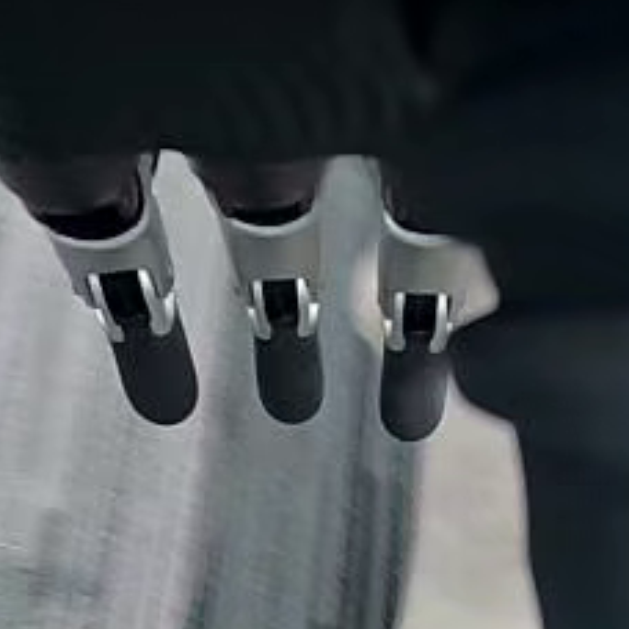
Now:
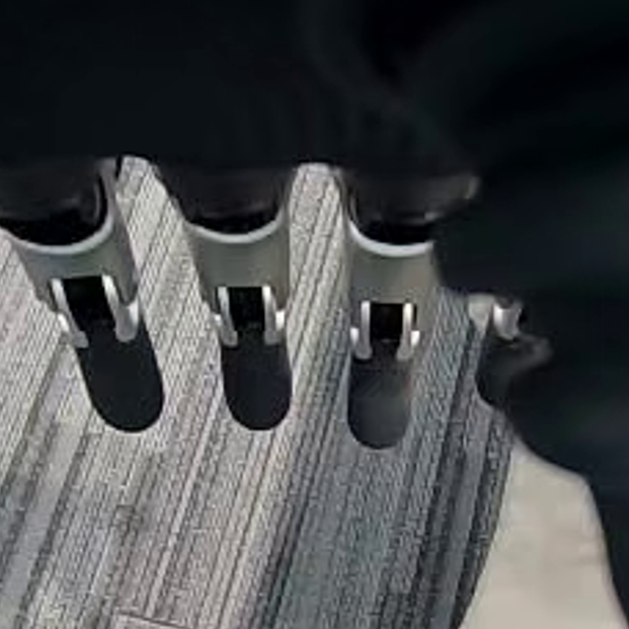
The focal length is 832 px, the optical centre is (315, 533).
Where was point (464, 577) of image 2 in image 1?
[388, 600]
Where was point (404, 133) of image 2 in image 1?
on the gripper
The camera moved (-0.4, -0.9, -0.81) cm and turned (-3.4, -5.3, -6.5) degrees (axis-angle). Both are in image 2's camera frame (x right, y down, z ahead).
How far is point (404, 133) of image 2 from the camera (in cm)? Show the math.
Same point in image 1: it moves with the camera, so can't triangulate
Depth by eye ≈ 8.0 cm
